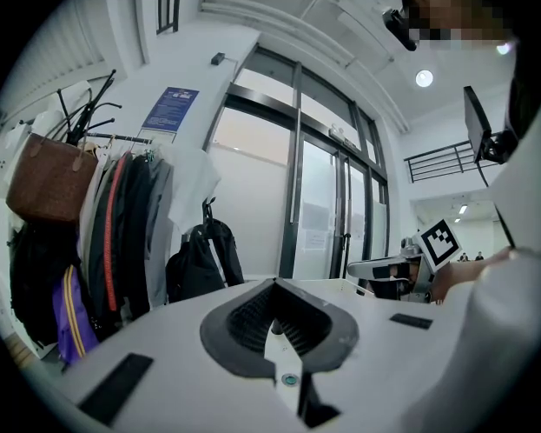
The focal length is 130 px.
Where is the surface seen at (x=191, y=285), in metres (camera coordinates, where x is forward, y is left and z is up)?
(0.429, 0.305, -0.268)

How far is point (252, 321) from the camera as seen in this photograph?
76 millimetres

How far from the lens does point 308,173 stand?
5.000 feet

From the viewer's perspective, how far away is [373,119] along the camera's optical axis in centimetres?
266.2

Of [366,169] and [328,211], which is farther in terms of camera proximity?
[366,169]

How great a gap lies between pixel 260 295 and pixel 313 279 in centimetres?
165.5

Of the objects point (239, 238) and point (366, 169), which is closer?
point (239, 238)

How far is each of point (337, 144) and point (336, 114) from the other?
98.5 cm

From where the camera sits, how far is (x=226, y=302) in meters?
0.072

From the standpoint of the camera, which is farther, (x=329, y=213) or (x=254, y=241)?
(x=329, y=213)

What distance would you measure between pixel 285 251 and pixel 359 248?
4.740 ft

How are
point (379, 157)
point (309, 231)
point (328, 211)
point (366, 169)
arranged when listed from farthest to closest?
point (379, 157) > point (366, 169) > point (328, 211) > point (309, 231)

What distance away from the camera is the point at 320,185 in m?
1.588

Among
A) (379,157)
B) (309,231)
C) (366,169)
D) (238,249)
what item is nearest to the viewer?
(238,249)

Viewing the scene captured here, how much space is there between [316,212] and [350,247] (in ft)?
2.782

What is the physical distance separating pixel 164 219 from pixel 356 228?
227.2cm

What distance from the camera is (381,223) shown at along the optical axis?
2.271 metres

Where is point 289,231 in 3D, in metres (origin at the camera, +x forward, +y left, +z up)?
(1.327, -0.196, -0.156)

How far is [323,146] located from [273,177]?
3.212ft

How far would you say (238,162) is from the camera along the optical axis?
4.042 ft

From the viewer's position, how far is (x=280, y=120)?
1.431 meters

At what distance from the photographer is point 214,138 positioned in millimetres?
1157

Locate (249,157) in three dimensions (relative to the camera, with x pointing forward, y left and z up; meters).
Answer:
(1.279, 0.216, 0.607)
